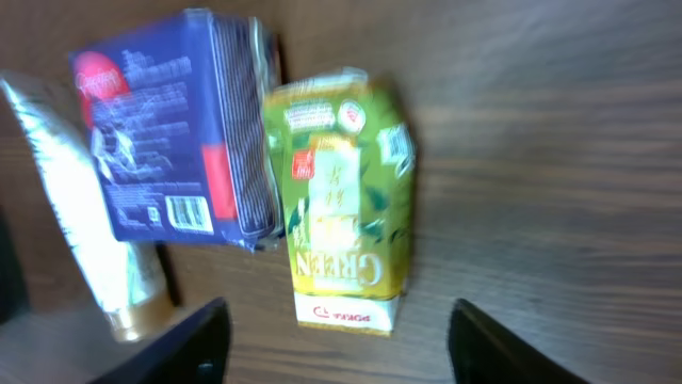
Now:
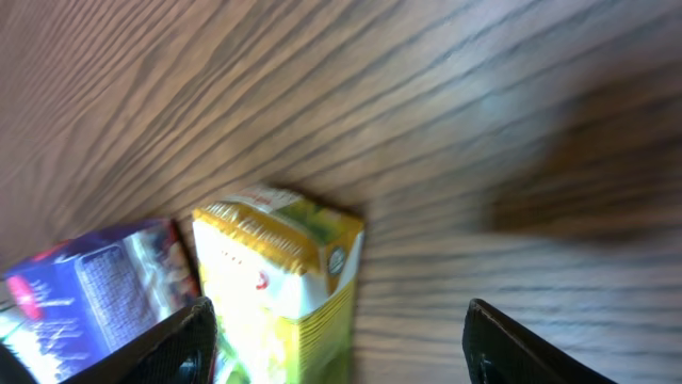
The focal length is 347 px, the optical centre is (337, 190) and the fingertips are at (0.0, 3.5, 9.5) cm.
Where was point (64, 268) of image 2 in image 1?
[194, 22]
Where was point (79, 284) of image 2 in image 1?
[207, 43]
